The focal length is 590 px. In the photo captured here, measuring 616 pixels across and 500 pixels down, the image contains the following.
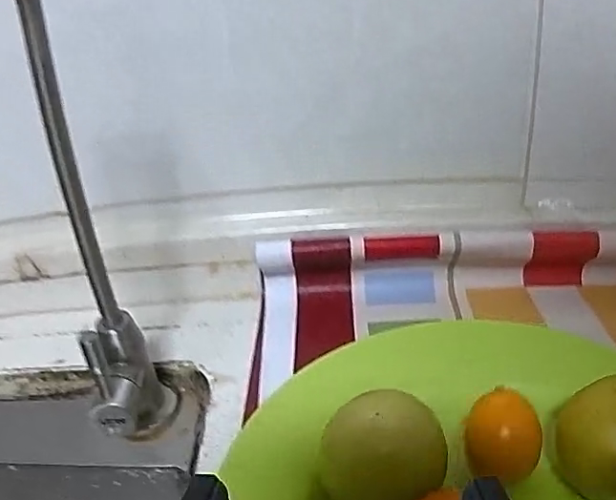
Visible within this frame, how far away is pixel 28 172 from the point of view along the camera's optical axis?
1.075ft

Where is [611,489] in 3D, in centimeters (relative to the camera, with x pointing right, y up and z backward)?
(11.3, -8.6, -18.4)

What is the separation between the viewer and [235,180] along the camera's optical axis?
0.33 m

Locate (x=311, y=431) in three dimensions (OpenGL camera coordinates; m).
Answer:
(0.001, -0.075, -0.235)

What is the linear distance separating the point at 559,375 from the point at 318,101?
186 millimetres

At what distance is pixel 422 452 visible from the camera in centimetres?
19.6

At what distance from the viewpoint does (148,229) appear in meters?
0.34

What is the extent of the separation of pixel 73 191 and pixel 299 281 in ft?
0.51

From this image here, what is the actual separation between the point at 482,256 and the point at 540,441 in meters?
0.14

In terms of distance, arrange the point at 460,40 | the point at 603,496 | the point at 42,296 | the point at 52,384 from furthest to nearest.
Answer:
the point at 42,296, the point at 52,384, the point at 460,40, the point at 603,496

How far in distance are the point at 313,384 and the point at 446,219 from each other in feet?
0.43

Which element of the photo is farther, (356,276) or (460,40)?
(356,276)

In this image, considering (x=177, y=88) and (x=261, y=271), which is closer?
(x=177, y=88)

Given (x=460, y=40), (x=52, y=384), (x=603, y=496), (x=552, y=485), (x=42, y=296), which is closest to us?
(x=603, y=496)

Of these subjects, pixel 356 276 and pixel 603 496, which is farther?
pixel 356 276

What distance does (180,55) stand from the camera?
0.966ft

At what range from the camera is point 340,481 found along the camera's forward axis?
196 millimetres

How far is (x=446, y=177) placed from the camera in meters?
0.33

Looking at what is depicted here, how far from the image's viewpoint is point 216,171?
0.33 metres

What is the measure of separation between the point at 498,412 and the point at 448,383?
56 mm

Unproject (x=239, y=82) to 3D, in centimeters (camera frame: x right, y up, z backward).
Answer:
(-3.7, 9.0, -30.3)

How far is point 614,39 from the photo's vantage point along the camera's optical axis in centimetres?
28.0

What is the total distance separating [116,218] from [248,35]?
0.13 metres
